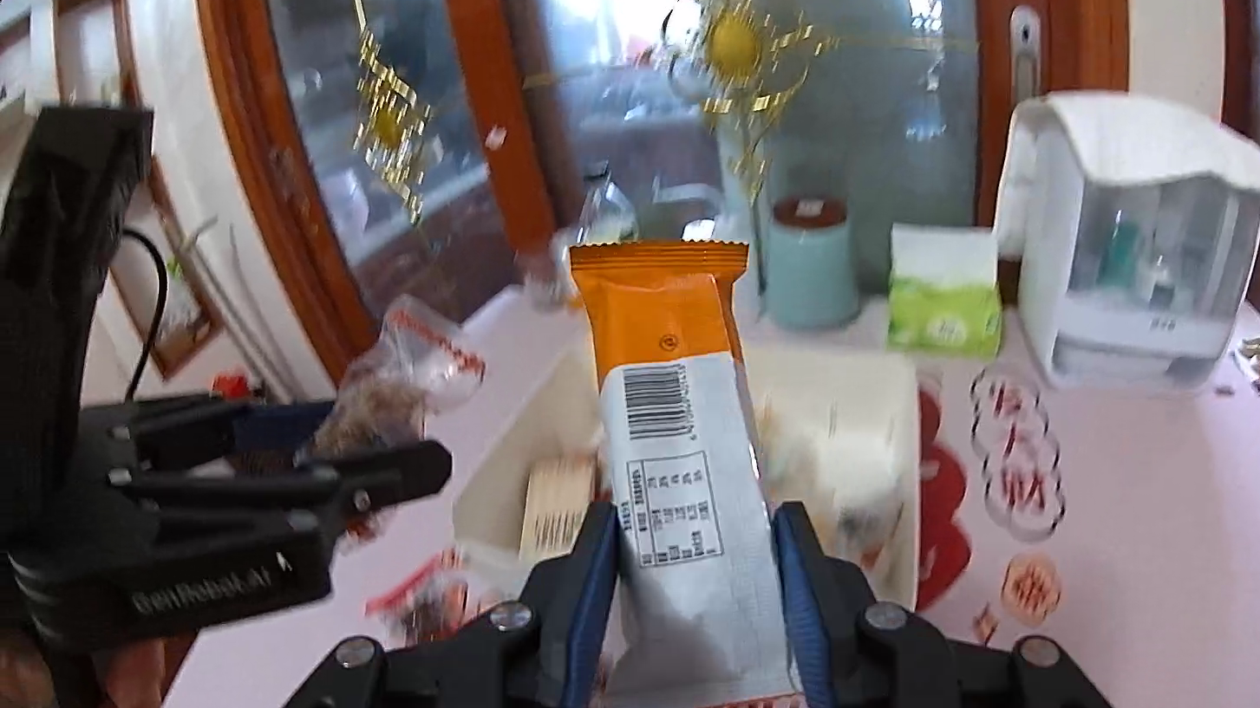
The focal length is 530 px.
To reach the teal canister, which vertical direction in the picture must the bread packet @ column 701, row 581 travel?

Up

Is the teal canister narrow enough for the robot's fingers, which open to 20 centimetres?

Yes

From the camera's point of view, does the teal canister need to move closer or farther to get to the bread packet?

Closer

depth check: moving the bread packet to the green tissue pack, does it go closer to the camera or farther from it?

Farther

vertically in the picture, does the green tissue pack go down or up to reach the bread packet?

Down

